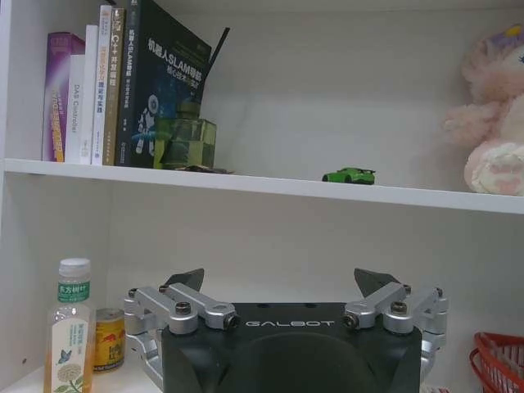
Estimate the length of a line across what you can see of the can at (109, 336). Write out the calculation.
Physical size ≈ 9.7 cm
Edge pixels: (108, 370), (111, 309)
Apparent size = √((111 − 108)² + (370 − 309)²) = 61 px
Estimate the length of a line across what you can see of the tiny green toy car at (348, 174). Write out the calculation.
Physical size ≈ 7.2 cm
Edge pixels: (324, 173), (374, 177)
Apparent size = √((374 − 324)² + (177 − 173)²) = 50 px
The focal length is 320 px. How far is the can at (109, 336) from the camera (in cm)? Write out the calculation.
Depth = focal length × physical size / apparent size = 320 × 9.7 / 61 = 50.9 cm
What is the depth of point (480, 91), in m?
0.485
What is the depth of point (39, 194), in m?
0.511
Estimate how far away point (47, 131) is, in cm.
50.5
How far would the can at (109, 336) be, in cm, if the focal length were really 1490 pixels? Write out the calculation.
Depth = focal length × physical size / apparent size = 1490 × 9.7 / 61 = 236.9 cm
